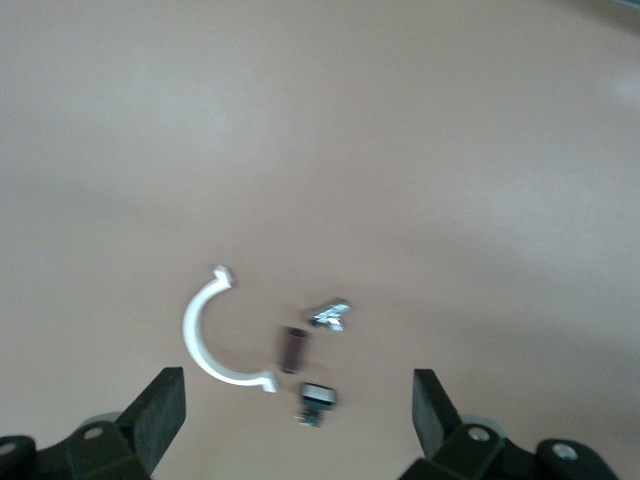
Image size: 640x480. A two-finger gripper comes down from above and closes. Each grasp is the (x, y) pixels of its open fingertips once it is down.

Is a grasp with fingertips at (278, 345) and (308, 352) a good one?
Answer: Yes

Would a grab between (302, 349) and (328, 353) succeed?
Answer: No

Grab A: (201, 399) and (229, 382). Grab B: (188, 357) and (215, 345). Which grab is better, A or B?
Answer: B

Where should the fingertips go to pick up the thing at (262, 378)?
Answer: [[182, 347], [214, 342]]

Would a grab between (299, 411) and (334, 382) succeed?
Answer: No

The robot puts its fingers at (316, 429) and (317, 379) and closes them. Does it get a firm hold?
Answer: Yes

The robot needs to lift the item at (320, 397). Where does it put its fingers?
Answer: [[296, 394], [337, 402]]

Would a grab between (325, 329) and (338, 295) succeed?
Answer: Yes

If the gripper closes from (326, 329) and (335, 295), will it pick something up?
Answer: Yes

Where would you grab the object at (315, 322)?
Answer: [[303, 311], [357, 314]]

